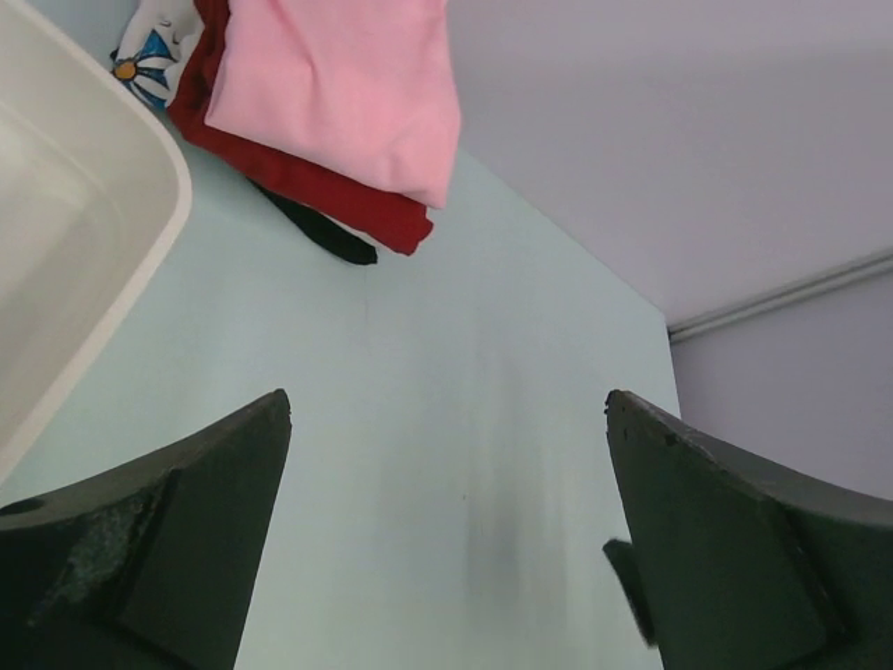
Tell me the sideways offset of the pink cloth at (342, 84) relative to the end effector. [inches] Roughly 2.7 inches to the left.
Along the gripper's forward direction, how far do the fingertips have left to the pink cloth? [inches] The pink cloth is 10.6 inches ahead.
